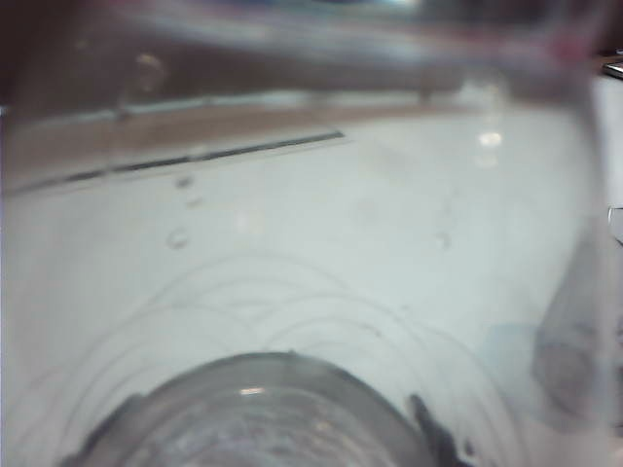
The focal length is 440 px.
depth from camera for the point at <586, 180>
51.4 cm
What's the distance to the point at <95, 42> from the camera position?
43.9 cm
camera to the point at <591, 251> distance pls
39.0 cm
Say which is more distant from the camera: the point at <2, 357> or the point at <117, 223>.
The point at <117, 223>
